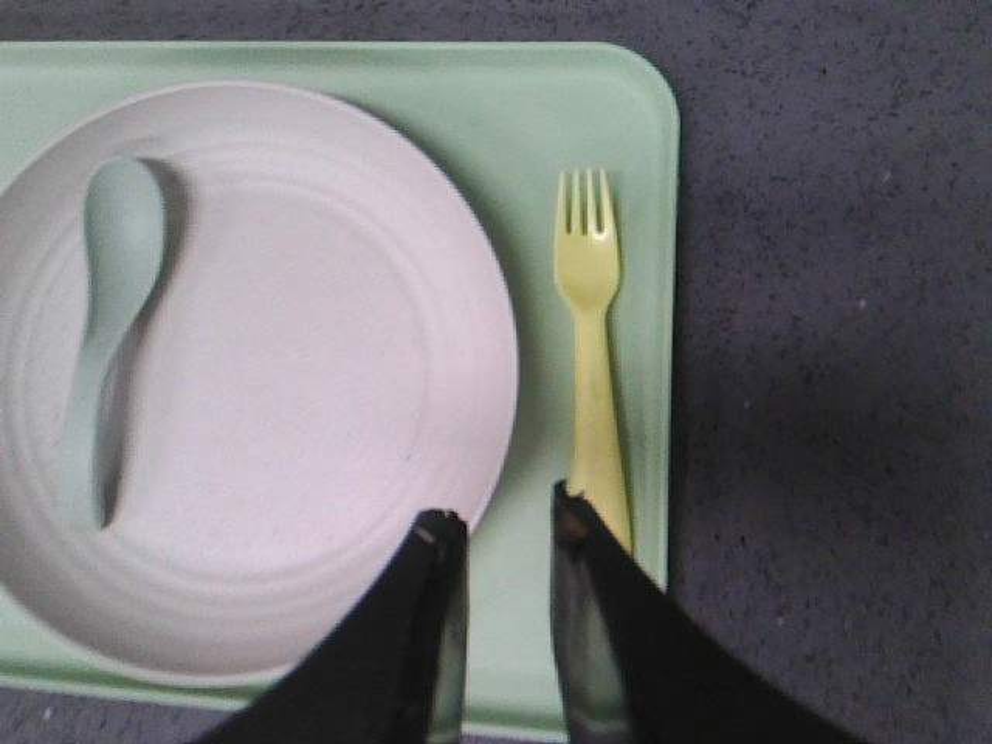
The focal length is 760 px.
(1) What is the fingertip distance to the pale grey-green spoon at column 109, row 310? Use inches.
Solution: Around 9.8 inches, I'd say.
(2) How far is the yellow fork at column 592, row 343 beyond where the jaws currently end, along the gripper axis? Use inches.
Solution: I'd say 6.9 inches.
(3) Please report the left/right offset of the yellow fork at column 592, row 343 from the gripper. Use inches.
Solution: My estimate is 1.4 inches right.
